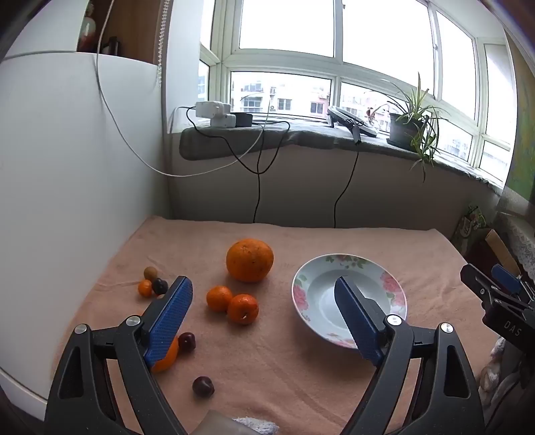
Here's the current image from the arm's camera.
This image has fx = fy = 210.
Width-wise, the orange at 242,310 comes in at 4 centimetres.
